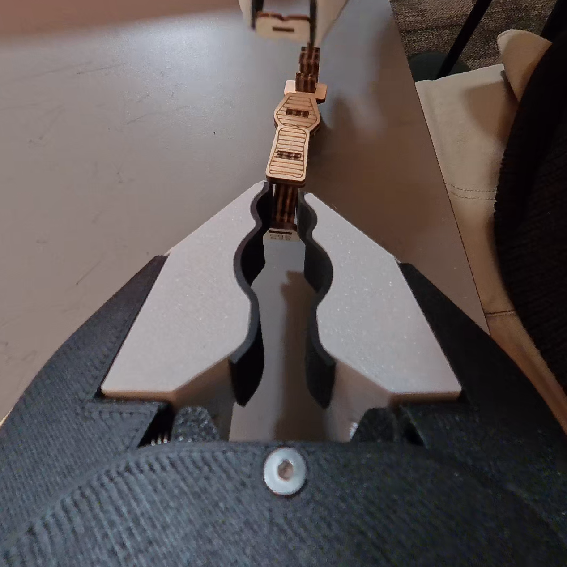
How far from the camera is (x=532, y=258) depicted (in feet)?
0.676

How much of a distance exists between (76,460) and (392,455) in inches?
1.86

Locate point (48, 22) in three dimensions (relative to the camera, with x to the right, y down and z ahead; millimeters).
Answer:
(-139, -155, 193)

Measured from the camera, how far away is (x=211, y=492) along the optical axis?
2.11 inches

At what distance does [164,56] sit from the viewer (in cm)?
18.8

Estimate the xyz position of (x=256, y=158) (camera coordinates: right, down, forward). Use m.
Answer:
(-0.014, -0.066, 0.179)

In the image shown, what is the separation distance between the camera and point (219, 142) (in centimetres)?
18.1

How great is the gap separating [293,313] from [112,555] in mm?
123

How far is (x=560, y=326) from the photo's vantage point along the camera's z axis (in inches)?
7.95

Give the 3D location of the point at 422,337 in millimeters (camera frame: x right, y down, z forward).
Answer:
(29, 10, 77)

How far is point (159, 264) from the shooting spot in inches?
3.73

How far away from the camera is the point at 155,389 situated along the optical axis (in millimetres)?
69

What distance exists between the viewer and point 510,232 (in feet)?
0.712

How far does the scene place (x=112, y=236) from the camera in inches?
6.88

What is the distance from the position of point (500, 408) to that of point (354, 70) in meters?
0.185
